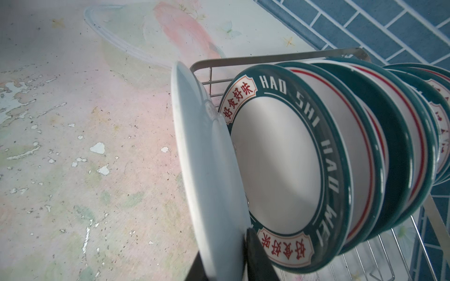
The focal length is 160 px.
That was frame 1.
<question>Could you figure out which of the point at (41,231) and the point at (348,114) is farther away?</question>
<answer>point at (41,231)</answer>
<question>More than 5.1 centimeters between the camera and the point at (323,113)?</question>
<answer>Yes.</answer>
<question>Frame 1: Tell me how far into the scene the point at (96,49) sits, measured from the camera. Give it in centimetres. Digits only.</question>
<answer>28.6</answer>
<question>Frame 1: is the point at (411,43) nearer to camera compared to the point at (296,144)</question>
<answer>No.</answer>
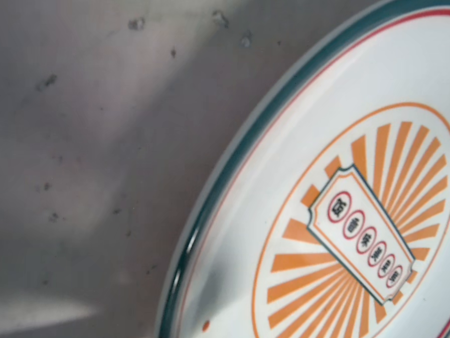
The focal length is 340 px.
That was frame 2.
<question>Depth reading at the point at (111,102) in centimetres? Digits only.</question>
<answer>7.6</answer>
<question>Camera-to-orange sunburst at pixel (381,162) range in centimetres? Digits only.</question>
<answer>12.7</answer>
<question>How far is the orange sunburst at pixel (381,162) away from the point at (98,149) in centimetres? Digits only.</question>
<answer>9.9</answer>
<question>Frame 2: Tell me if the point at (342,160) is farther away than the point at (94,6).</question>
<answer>Yes.</answer>
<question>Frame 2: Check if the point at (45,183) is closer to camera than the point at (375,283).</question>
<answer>Yes.</answer>
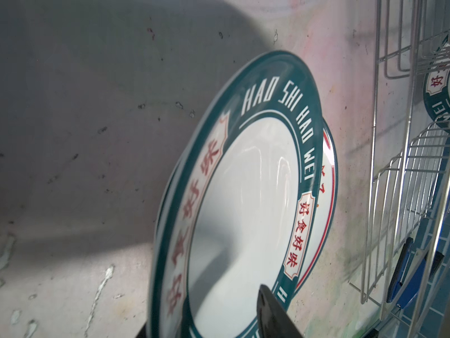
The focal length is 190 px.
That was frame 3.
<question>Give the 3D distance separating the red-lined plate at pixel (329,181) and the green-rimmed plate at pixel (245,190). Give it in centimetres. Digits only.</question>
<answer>10.4</answer>
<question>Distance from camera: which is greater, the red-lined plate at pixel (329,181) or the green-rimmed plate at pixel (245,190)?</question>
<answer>red-lined plate</answer>
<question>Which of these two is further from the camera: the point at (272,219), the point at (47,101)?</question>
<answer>point at (272,219)</answer>
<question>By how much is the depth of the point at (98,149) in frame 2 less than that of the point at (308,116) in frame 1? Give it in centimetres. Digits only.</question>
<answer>4.3</answer>
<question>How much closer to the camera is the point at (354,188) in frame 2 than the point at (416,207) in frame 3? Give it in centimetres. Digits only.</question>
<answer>32.0</answer>
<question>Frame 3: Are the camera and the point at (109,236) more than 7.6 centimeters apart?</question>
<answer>Yes.</answer>
